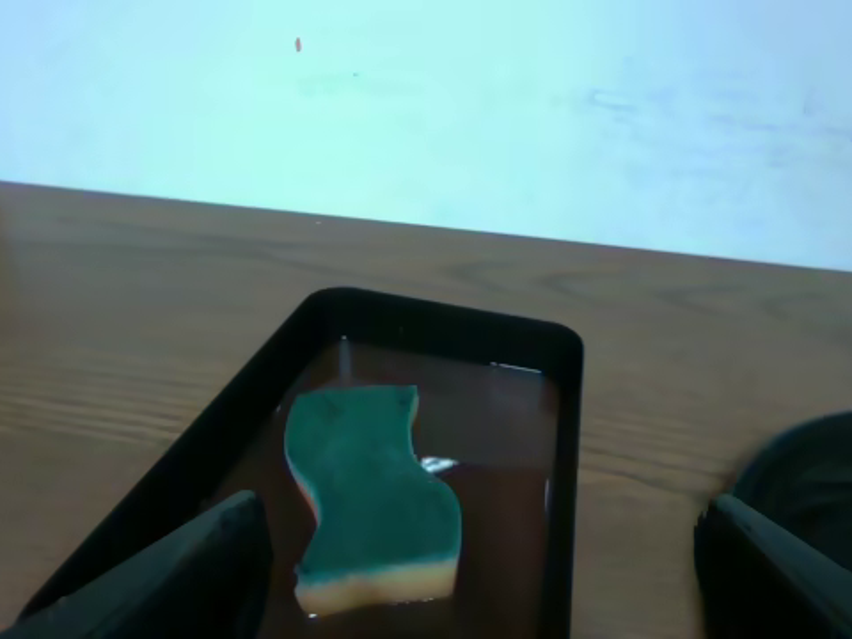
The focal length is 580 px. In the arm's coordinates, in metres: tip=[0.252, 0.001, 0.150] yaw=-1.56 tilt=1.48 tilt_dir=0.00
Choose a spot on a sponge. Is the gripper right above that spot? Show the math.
Sponge: at (364, 489)
Going straight down, the gripper lands: below the picture
Offset right in the picture ≈ -0.043 m
Offset up in the picture ≈ 0.123 m
Picture right, in the arm's axes = (cos(yaw), sin(yaw)) = (cos(-1.56), sin(-1.56)) = (0.011, -1.000)
Picture up, in the arm's axes = (-sin(yaw), cos(yaw)) = (1.000, 0.011)
Move = offset right × picture right + offset up × picture up = -0.043 × (0.011, -1.000) + 0.123 × (1.000, 0.011) = (0.123, 0.044) m
Target = tip + move = (0.252, 0.001) + (0.123, 0.044) = (0.375, 0.045) m
Distance to move = √(0.123² + 0.044²) = 0.131 m
Lined up (within 0.02 m)? 0.131 ≥ 0.02, so no
